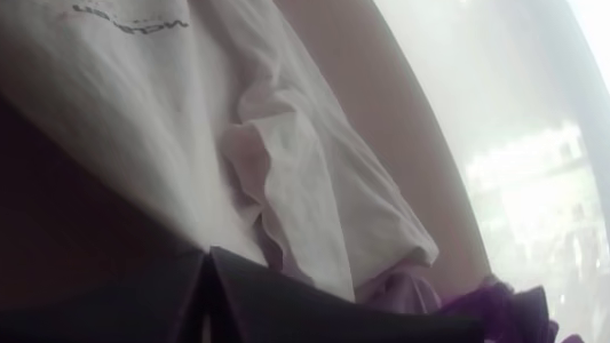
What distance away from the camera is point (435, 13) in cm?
56.6

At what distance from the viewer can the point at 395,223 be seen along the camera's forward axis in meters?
0.30

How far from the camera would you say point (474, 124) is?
1.836ft

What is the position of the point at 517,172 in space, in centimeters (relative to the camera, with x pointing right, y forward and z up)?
(33.8, 55.3, -0.4)

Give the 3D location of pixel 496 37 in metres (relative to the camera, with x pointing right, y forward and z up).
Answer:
(0.297, 0.517, 0.191)

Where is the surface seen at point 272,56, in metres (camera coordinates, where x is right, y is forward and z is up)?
(-0.023, 0.299, 0.090)

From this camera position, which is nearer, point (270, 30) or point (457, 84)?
point (270, 30)

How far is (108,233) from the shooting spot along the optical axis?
0.749 ft

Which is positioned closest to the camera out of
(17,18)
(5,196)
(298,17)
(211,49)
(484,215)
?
(17,18)

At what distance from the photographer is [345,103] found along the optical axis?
1.267 ft

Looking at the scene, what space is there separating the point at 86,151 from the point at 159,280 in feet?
0.40

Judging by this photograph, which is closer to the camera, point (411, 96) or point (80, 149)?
point (80, 149)

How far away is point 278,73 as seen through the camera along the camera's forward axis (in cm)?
29.6

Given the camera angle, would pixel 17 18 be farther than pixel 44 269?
No

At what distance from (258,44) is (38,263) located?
230 millimetres

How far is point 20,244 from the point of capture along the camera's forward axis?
0.20 metres

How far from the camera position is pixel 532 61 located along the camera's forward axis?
492mm

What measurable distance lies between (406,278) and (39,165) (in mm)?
289

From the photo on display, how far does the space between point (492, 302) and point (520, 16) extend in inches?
15.79

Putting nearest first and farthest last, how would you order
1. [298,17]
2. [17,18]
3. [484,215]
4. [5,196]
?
[17,18]
[5,196]
[298,17]
[484,215]

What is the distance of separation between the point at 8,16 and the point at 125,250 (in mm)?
162

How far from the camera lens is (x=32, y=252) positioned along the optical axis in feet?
0.67

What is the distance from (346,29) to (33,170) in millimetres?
347
